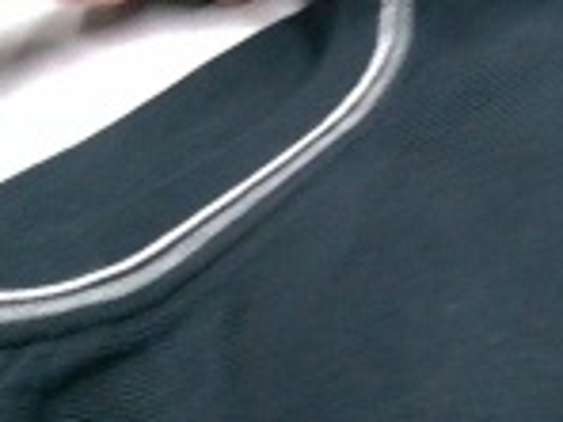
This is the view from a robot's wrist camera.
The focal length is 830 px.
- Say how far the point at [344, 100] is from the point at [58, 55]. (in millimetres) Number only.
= 98
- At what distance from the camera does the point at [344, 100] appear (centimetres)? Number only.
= 22.3
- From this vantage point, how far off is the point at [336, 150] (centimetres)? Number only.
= 20.9
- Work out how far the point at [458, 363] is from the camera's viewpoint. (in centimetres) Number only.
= 16.4
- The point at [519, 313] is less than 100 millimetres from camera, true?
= No.
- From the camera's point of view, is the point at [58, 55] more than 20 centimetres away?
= Yes.
